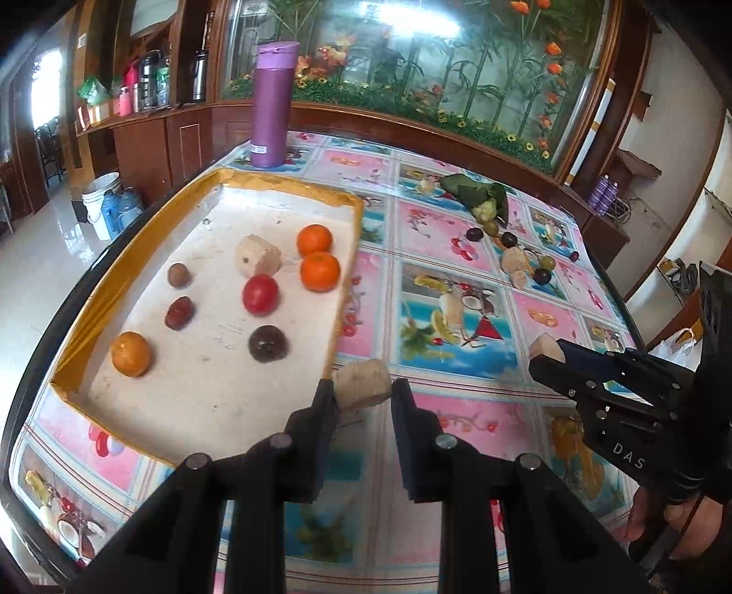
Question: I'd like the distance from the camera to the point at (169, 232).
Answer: 8.8 in

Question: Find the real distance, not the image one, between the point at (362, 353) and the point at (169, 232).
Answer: 8.7 in

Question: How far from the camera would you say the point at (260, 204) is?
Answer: 11.9 in

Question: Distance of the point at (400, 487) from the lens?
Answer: 6.0 in

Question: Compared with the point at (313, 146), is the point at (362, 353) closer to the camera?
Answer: Yep

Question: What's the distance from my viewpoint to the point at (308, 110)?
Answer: 38.7 in

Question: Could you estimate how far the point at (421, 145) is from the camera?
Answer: 42.4 in

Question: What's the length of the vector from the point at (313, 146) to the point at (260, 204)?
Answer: 10.2 in

